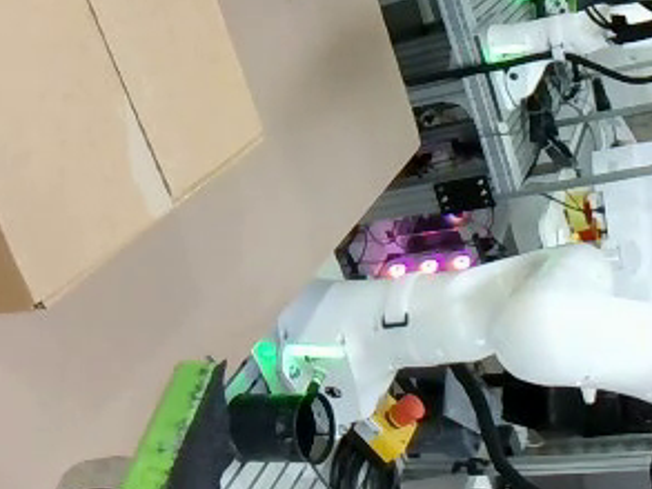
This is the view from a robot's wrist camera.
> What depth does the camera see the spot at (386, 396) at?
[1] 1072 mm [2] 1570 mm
[1]
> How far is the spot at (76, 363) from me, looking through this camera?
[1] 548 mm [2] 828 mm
[1]
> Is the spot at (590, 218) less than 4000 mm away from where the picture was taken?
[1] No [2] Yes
[2]
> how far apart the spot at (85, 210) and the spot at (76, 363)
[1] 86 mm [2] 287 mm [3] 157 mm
[3]
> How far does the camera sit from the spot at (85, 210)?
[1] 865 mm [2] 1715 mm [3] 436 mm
[3]
